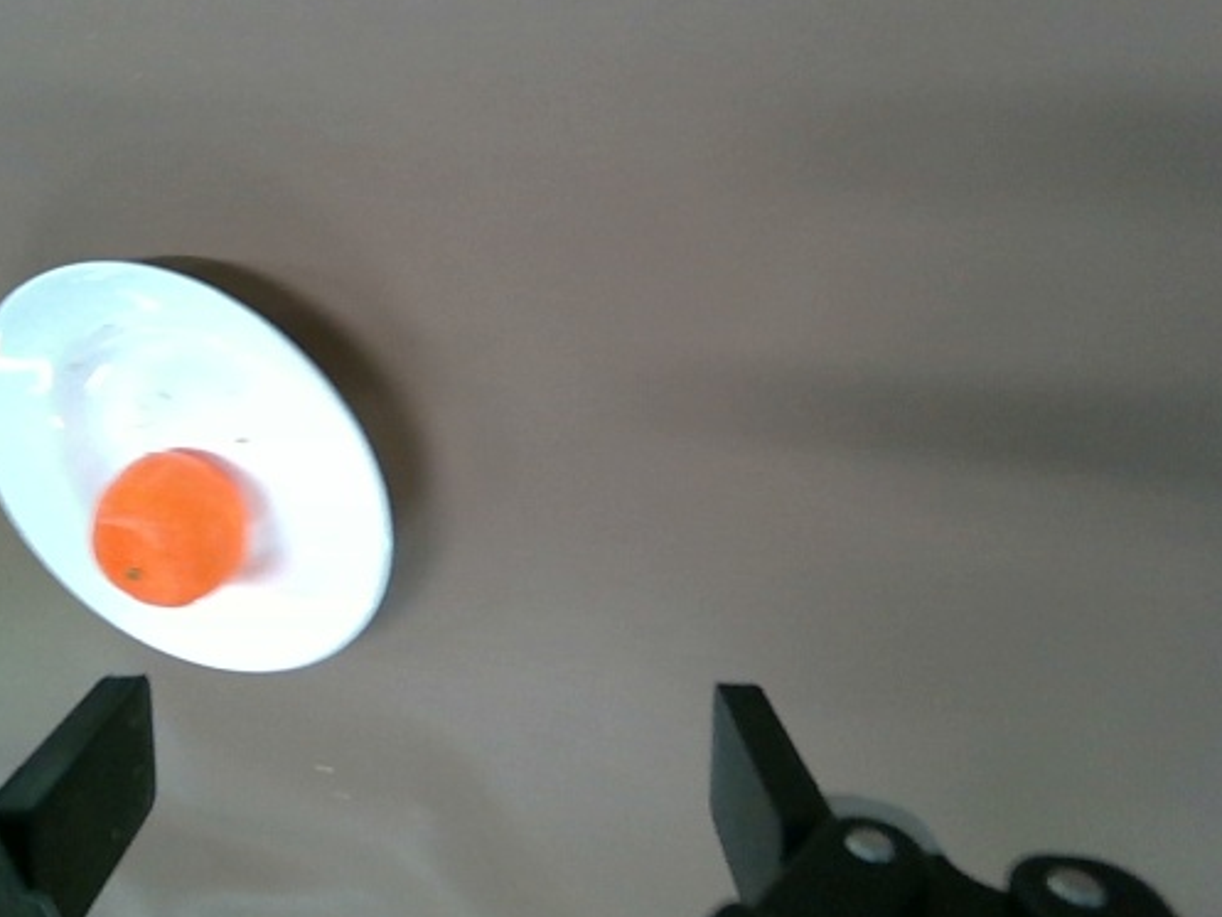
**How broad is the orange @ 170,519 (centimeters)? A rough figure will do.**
The orange @ 170,519 measures 7 cm across.

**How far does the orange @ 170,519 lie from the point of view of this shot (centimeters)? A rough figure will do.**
The orange @ 170,519 sits 43 cm from the camera.

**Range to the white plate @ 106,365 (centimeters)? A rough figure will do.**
The distance from the camera to the white plate @ 106,365 is 45 cm.

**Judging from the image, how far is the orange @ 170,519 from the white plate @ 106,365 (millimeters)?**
The direct distance between the orange @ 170,519 and the white plate @ 106,365 works out to 83 mm.

